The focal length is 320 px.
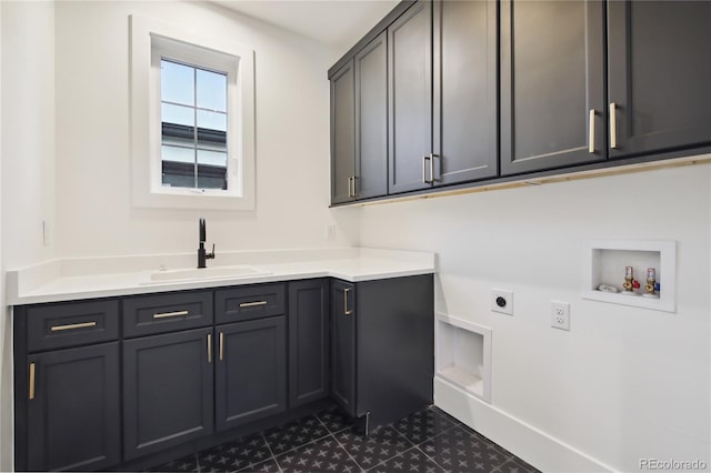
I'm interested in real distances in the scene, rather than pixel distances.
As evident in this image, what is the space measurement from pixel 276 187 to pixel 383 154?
0.88m

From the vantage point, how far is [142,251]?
1.97 meters

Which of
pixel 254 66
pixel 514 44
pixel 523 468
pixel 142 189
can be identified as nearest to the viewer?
pixel 514 44

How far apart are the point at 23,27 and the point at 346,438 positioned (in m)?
2.45

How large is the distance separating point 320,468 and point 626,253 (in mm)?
1652

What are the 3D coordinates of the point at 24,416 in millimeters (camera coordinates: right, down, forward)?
(-1306, 713, 1280)

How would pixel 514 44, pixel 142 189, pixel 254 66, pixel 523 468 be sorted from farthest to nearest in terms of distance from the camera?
pixel 254 66, pixel 142 189, pixel 523 468, pixel 514 44

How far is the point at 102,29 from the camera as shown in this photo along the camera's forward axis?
1.85m

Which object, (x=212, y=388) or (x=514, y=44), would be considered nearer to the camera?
(x=514, y=44)

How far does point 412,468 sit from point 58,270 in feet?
6.79

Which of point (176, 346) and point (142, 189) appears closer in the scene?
point (176, 346)

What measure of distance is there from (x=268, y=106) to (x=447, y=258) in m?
1.69

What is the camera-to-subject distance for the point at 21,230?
136cm

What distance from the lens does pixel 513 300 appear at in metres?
1.68

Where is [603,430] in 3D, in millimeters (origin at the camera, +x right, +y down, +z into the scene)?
(1038, 810, 1354)

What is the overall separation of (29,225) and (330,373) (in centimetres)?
167

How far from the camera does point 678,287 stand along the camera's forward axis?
1140 millimetres

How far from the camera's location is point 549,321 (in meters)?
1.53

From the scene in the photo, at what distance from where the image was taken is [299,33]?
252 centimetres

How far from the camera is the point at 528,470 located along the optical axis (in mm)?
1544

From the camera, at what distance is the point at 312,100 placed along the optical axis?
259 centimetres

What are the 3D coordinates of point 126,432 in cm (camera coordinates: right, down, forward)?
(-103, 88, 145)

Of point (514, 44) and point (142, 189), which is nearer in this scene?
point (514, 44)
